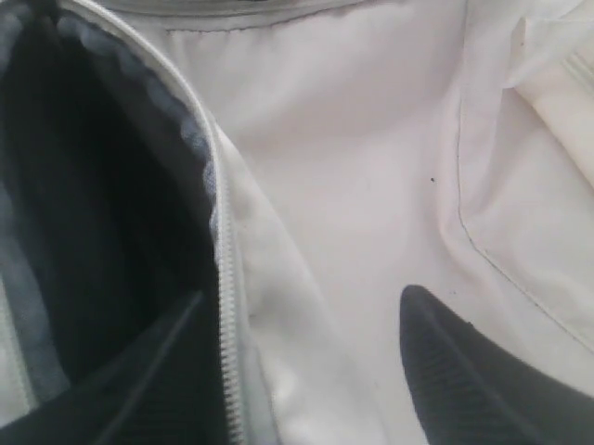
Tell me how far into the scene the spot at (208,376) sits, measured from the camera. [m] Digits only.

0.097

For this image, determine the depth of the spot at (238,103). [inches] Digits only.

9.4

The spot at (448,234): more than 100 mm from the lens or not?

Yes

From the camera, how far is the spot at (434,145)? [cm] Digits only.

24.3

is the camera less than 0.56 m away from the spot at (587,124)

Yes

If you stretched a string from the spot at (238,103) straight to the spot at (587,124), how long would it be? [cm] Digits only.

17.7

